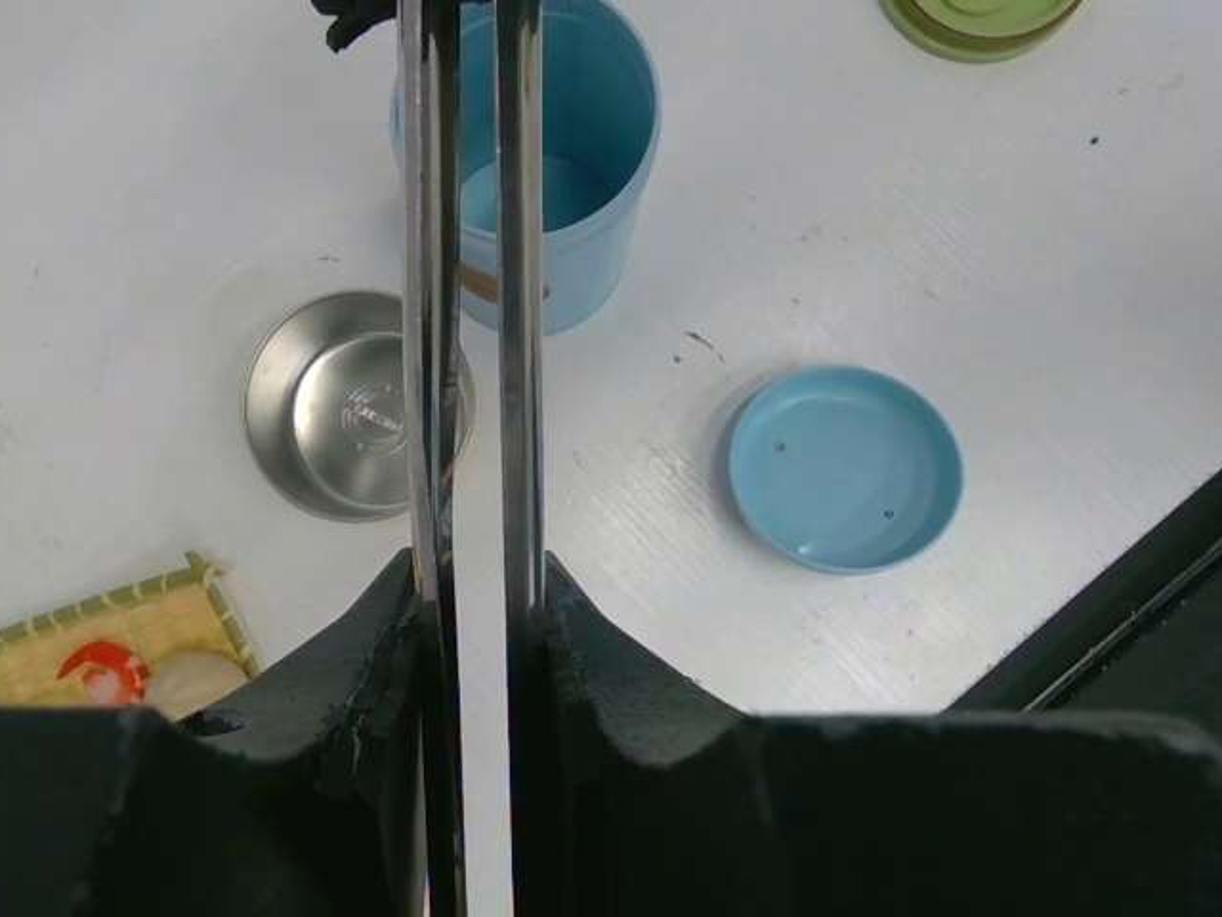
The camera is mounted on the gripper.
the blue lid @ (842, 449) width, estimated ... 4 inches
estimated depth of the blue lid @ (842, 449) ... 17 inches
